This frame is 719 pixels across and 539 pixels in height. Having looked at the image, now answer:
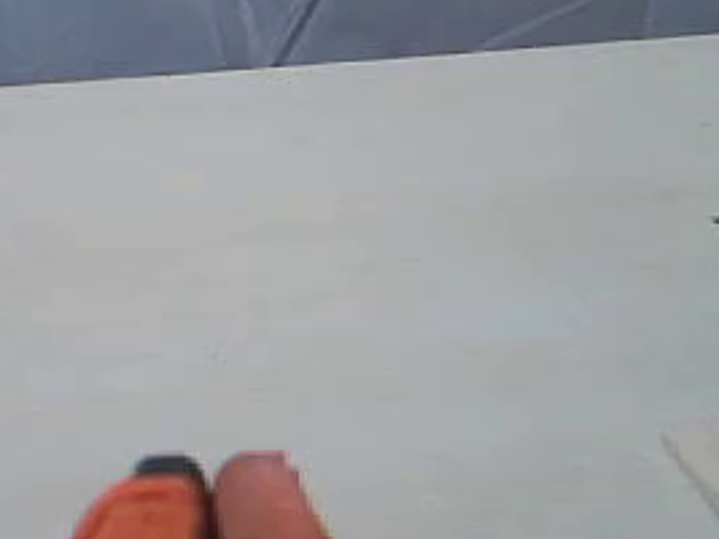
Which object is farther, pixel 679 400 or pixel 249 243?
pixel 249 243

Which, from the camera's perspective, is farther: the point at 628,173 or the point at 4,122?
the point at 4,122

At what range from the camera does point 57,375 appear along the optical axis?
1.506 ft

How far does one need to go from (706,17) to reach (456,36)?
15.6 centimetres

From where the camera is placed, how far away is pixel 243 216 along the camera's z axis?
0.561 m

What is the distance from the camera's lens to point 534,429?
441 millimetres

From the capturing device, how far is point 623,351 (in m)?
0.481

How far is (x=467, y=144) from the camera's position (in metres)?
0.622

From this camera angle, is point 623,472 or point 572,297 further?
point 572,297

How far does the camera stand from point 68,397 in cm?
44.9

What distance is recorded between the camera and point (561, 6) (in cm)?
84.7

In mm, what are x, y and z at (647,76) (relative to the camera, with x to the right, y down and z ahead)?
(145, -98, 692)

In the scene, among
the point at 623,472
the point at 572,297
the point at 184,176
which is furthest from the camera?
the point at 184,176

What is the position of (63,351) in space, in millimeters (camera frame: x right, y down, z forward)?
(-107, 30, 472)

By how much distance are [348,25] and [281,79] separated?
0.162m

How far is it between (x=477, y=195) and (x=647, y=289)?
0.094 metres

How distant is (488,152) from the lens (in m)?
0.617

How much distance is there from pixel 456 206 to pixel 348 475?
183 mm

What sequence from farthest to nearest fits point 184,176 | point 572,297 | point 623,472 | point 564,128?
point 564,128 → point 184,176 → point 572,297 → point 623,472

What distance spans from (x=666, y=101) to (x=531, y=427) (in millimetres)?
277

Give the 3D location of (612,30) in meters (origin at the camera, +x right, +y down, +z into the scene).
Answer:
(0.159, -0.151, 0.859)

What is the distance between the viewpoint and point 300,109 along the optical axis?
65.6 centimetres

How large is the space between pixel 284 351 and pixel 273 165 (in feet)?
0.488
